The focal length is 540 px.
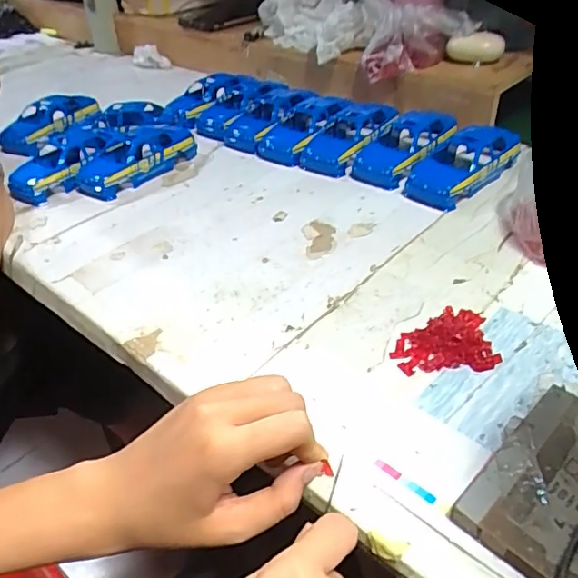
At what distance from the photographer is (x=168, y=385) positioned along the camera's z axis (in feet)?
1.11

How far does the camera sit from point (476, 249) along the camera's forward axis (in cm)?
40.7

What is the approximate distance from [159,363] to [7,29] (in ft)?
3.53

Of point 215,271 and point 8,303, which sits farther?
point 8,303

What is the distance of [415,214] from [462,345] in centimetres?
15.9

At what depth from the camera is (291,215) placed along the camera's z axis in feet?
1.53

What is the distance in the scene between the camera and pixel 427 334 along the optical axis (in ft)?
1.10

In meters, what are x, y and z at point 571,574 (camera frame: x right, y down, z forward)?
(0.113, 0.114, 0.215)

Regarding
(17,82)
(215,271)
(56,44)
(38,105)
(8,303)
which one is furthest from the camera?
(56,44)

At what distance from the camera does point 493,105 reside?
0.53 metres

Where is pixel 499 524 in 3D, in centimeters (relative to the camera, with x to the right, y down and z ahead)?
(9.2, 10.3, 23.4)

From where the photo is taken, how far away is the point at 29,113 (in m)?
0.65

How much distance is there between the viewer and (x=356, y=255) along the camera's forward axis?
414 mm

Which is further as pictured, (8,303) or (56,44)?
(56,44)

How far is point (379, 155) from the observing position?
0.50m

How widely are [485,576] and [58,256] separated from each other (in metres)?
0.39

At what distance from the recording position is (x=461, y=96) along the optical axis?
0.53m

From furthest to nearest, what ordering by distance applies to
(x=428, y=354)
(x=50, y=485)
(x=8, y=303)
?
1. (x=8, y=303)
2. (x=428, y=354)
3. (x=50, y=485)

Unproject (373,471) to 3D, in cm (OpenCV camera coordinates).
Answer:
(4.3, 9.2, 27.1)

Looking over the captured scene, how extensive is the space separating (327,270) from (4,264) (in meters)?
0.28

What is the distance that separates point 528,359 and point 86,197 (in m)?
0.42

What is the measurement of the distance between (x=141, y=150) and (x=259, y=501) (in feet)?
1.33

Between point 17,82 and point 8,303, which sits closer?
point 8,303
